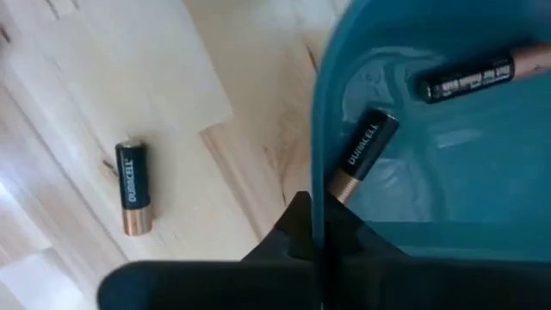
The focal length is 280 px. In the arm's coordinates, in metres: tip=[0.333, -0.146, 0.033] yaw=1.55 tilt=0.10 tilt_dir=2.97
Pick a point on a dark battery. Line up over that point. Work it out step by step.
Dark battery: at (131, 150)
Spot straight below the gripper: (299, 177)
Offset right in the picture ≈ -0.076 m
Offset up in the picture ≈ 0.017 m
Picture right, in the arm's axes = (cos(yaw), sin(yaw)) = (cos(1.55), sin(1.55)) = (0.021, 1.000)
Picture up, in the arm's axes = (-sin(yaw), cos(yaw)) = (-1.000, 0.021)
Move = offset right × picture right + offset up × picture up = -0.076 × (0.021, 1.000) + 0.017 × (-1.000, 0.021) = (-0.019, -0.076) m
New position = tip + move = (0.333, -0.146) + (-0.019, -0.076) = (0.314, -0.222) m
Length of the move = √((-0.019)² + (-0.076)²) = 0.078 m
Lined up before the move (within 0.02 m)? 0.078 ≥ 0.02, so no
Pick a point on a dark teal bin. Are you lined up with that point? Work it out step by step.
Dark teal bin: at (452, 197)
Spot straight below the gripper: (299, 177)
Offset right in the picture ≈ 0.078 m
Offset up in the picture ≈ -0.008 m
Picture right, in the arm's axes = (cos(yaw), sin(yaw)) = (cos(1.55), sin(1.55)) = (0.021, 1.000)
Picture up, in the arm's axes = (-sin(yaw), cos(yaw)) = (-1.000, 0.021)
Move = offset right × picture right + offset up × picture up = 0.078 × (0.021, 1.000) + (-0.008) × (-1.000, 0.021) = (0.010, 0.078) m
New position = tip + move = (0.333, -0.146) + (0.010, 0.078) = (0.343, -0.068) m
Length of the move = √(0.010² + 0.078²) = 0.079 m
Lined up (within 0.02 m)? 0.079 ≥ 0.02, so no
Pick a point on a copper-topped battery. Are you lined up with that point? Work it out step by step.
Copper-topped battery: at (374, 133)
Spot straight below the gripper: (299, 177)
Offset right in the picture ≈ 0.031 m
Offset up in the picture ≈ 0.026 m
Picture right, in the arm's axes = (cos(yaw), sin(yaw)) = (cos(1.55), sin(1.55)) = (0.021, 1.000)
Picture up, in the arm's axes = (-sin(yaw), cos(yaw)) = (-1.000, 0.021)
Move = offset right × picture right + offset up × picture up = 0.031 × (0.021, 1.000) + 0.026 × (-1.000, 0.021) = (-0.025, 0.032) m
New position = tip + move = (0.333, -0.146) + (-0.025, 0.032) = (0.308, -0.114) m
Length of the move = √((-0.025)² + 0.032²) = 0.041 m
Lined up (within 0.02 m)? 0.041 ≥ 0.02, so no
